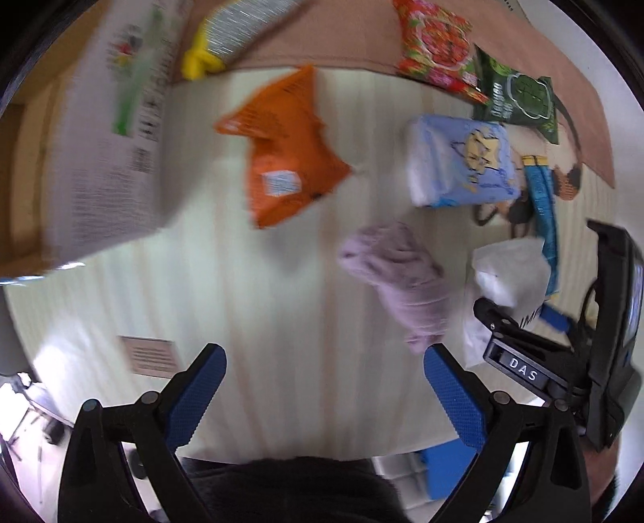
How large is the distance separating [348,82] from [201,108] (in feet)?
0.366

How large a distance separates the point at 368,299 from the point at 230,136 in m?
0.162

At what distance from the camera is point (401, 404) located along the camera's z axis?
0.232 meters

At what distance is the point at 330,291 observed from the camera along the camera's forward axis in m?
0.187

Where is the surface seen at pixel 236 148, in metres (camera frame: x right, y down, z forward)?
(-0.061, -0.088, 0.150)

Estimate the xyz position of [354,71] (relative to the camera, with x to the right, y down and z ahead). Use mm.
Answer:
(24, -157, 143)

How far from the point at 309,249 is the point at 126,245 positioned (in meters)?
0.151

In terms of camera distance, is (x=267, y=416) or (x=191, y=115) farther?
(x=267, y=416)

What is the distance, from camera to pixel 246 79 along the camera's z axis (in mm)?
135

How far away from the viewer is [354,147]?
161 millimetres

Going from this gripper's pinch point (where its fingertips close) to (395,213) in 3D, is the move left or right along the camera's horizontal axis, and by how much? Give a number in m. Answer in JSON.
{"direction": "right", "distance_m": 0.055}

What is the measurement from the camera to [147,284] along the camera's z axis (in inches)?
6.47

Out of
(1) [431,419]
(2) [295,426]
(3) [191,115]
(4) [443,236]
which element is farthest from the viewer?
(1) [431,419]

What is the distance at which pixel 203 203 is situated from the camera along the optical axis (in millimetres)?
156

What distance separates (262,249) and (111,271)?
14.2 cm

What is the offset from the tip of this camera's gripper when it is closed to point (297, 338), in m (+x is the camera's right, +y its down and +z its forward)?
(-0.021, 0.018, 0.063)

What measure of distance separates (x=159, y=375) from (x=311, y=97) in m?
0.275

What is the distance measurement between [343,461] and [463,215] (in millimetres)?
317

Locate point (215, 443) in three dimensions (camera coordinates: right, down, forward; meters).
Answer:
(-0.128, 0.201, 0.220)

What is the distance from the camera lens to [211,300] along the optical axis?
6.92 inches

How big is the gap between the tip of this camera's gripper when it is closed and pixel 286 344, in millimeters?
74

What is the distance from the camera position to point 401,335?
206 millimetres

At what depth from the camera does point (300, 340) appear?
0.638 ft

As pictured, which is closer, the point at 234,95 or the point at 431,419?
the point at 234,95

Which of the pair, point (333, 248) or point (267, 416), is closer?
point (333, 248)

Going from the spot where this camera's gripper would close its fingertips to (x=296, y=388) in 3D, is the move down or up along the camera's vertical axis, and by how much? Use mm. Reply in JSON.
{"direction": "down", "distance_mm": 69}

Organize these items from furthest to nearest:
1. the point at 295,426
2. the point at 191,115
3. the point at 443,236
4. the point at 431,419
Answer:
the point at 431,419 → the point at 295,426 → the point at 443,236 → the point at 191,115
